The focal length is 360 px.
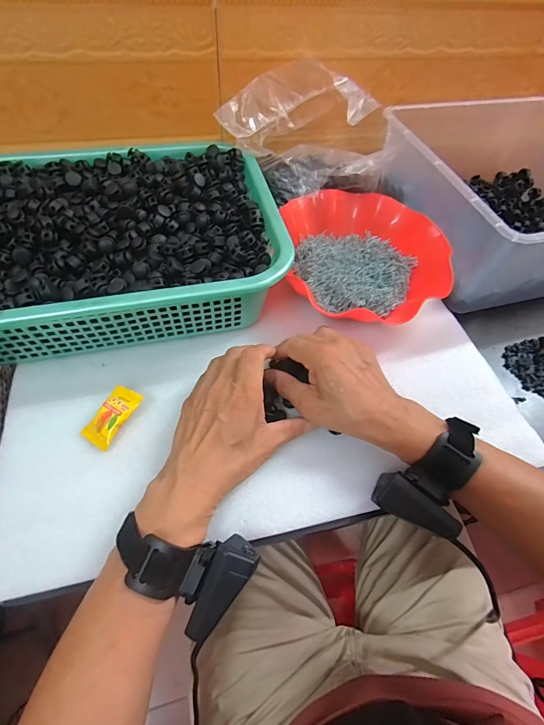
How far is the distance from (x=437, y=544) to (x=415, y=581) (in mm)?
58

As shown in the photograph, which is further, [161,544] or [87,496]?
[87,496]

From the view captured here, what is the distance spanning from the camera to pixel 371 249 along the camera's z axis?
48.0 cm

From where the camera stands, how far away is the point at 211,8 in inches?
15.36

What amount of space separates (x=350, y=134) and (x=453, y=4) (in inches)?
6.75

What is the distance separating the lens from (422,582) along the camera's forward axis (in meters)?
0.465

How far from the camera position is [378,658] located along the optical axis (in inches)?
15.73

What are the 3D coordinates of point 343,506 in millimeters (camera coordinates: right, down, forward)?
(65, 132, 326)

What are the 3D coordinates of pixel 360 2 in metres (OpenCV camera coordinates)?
(0.102, -0.417, 0.413)

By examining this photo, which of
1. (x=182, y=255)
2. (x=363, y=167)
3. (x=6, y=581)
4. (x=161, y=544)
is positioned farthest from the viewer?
(x=363, y=167)

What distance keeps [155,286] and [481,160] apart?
634 mm

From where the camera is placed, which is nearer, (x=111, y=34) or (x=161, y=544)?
(x=161, y=544)

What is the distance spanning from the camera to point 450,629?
41.9cm

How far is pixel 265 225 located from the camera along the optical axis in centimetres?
40.2

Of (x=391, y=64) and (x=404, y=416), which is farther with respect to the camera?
(x=391, y=64)

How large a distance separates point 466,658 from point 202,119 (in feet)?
2.376

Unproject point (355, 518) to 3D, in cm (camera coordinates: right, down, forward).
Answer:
(7.7, 14.3, 32.7)

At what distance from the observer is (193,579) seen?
0.865ft

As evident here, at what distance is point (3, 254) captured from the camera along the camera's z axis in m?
0.376

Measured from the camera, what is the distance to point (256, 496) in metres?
0.326

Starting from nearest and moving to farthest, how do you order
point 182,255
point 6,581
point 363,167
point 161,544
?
point 161,544 < point 6,581 < point 182,255 < point 363,167

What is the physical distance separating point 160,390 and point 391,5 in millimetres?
524

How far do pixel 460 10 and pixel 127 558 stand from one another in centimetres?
69.3
